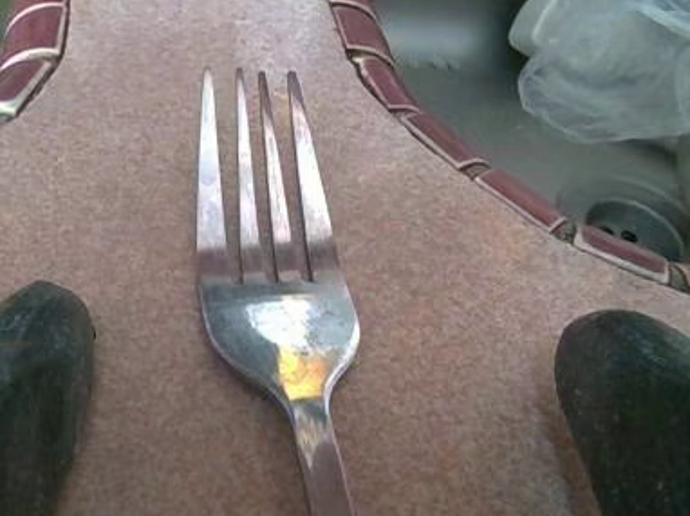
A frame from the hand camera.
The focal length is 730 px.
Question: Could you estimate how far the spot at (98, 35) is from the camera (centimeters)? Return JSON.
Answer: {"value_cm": 16}

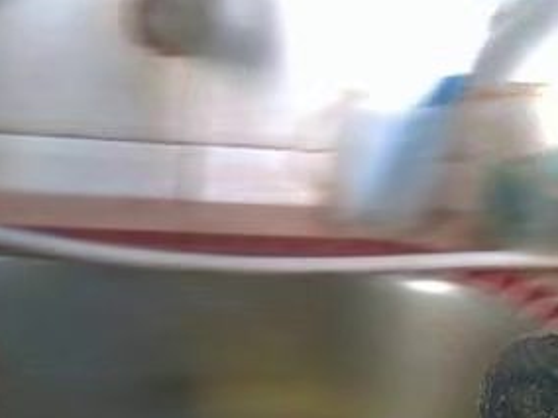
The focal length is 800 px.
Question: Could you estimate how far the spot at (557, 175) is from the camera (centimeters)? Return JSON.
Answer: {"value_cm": 44}

